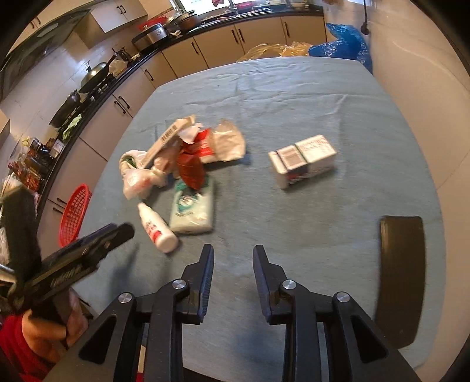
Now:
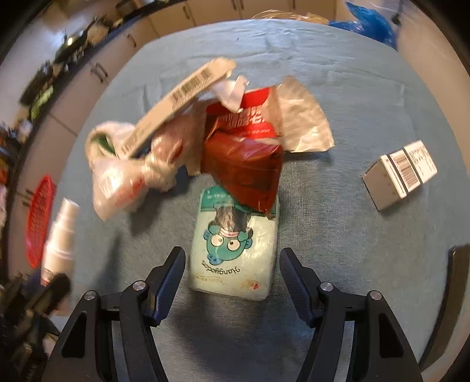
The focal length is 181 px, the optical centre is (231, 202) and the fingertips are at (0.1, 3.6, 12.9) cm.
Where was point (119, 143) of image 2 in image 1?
[138, 161]
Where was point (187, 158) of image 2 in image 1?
[173, 170]
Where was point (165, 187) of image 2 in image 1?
[161, 184]
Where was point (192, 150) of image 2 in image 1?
[175, 166]
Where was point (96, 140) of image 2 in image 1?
[125, 160]
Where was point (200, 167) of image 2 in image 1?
[179, 174]
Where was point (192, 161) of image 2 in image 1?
[176, 172]
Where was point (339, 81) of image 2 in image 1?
[277, 109]
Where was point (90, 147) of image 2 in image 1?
[122, 163]
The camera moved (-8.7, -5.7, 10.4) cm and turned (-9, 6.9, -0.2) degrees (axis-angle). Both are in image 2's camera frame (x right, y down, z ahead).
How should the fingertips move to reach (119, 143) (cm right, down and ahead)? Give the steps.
In image 1: (138, 161)
Lens distortion: large, but it mostly cancels out here
Corrected for the turn = (138, 161) rotated by (9, -6.9, 0.2) degrees = (103, 125)
Disparity in y = 125 − 143 = -18 px
Pixels from centre = 125 − 202 = -77 px
Depth = (focal length × move down − pixels from centre × move ahead) ÷ disparity = (181 × (-5.7) − (-77) × 10.4) ÷ (-18) = (-1031.7 − (-800.8)) ÷ (-18) = -230.9 ÷ (-18) = 12.8 cm
Right of the camera ≈ -9.7 cm
Down from the camera ≈ -5.1 cm
Offset = (right, down, depth) − fingertips = (-9.7, -5.1, 12.8) − (0.1, 3.6, 12.9) = (-9.8, -8.7, -0.1) cm
Would closing now pinch that exact spot? no
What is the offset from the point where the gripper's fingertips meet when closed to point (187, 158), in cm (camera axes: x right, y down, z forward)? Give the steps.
In image 1: (173, 170)
Lens distortion: too large to triangulate
Estimated depth ≈ 13.7 cm
Right of the camera ≈ -3.5 cm
Down from the camera ≈ -3.5 cm
Offset = (right, down, depth) − fingertips = (-3.5, -3.5, 13.7) − (0.1, 3.6, 12.9) = (-3.6, -7.1, 0.8) cm
Would closing now pinch that exact spot? no
